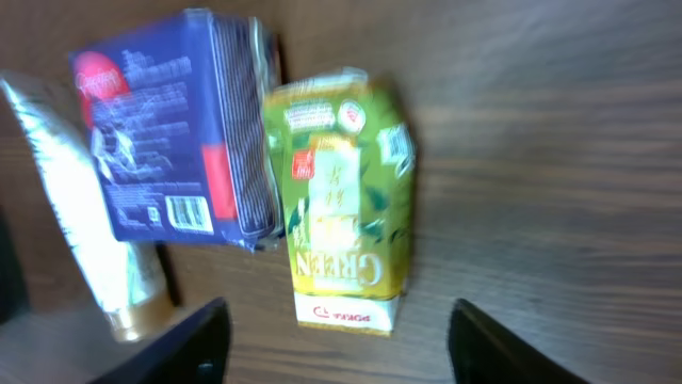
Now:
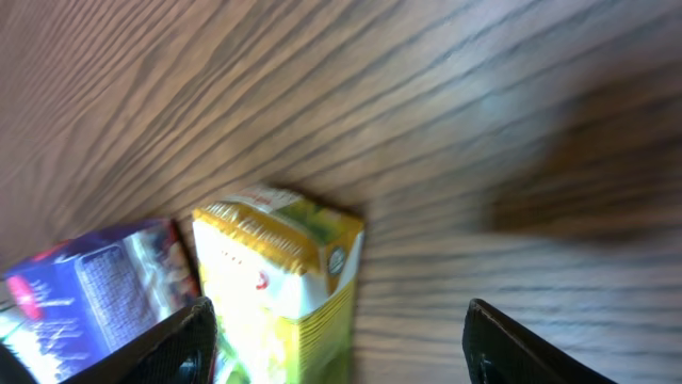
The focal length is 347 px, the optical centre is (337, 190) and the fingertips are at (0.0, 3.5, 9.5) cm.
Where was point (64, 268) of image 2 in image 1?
[194, 22]
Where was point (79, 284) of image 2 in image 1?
[207, 43]
